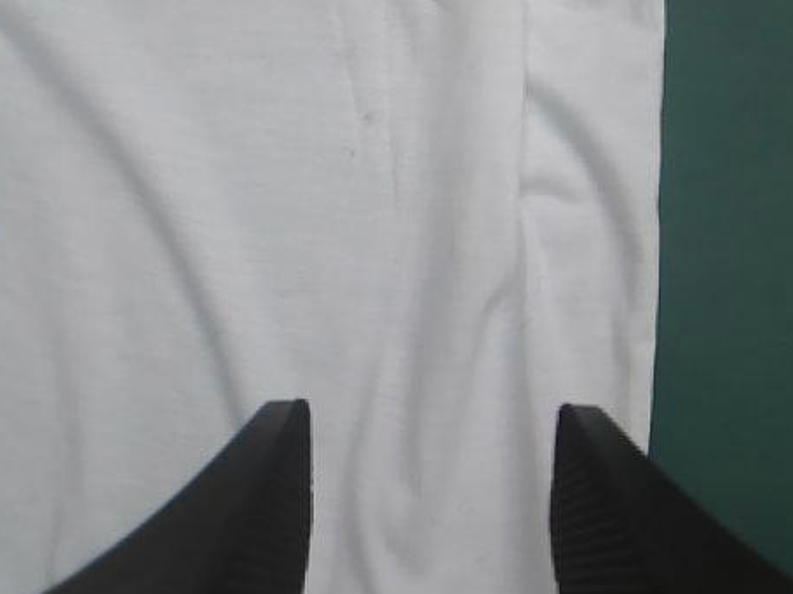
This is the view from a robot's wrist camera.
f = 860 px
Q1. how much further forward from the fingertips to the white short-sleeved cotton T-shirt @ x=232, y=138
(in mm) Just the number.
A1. 213

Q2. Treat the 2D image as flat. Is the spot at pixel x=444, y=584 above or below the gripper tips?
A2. below

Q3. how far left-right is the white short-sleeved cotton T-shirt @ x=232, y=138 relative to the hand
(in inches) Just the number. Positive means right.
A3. -2.9

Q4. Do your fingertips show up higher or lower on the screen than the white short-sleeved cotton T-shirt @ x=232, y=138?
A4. lower

